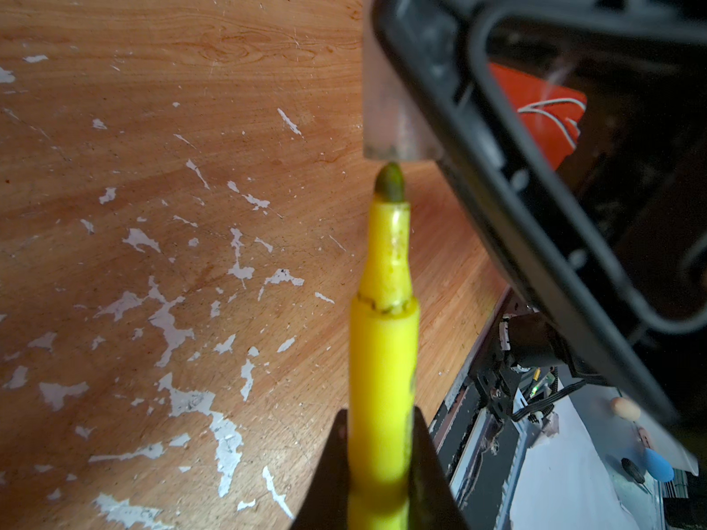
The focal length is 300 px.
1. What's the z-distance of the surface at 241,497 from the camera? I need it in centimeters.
18.1
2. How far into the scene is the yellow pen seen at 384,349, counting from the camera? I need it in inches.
2.5
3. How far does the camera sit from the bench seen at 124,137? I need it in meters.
0.198
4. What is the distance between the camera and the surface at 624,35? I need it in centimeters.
4.2
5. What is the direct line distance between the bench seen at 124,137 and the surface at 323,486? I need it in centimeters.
22.6
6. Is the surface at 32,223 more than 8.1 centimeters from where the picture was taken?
Yep
